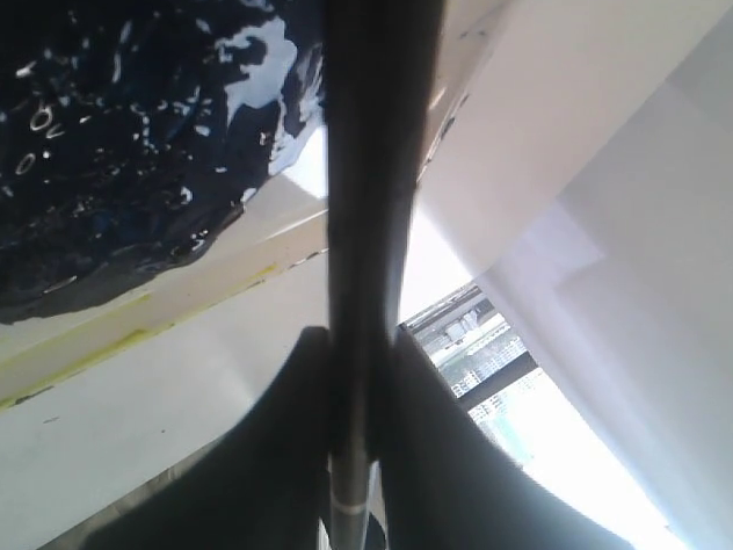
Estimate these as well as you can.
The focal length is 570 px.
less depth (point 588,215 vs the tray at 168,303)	the tray at 168,303
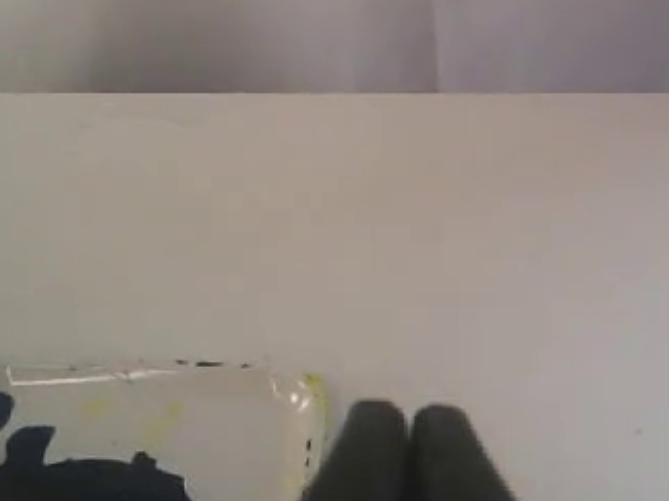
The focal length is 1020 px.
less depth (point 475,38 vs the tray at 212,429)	the tray at 212,429
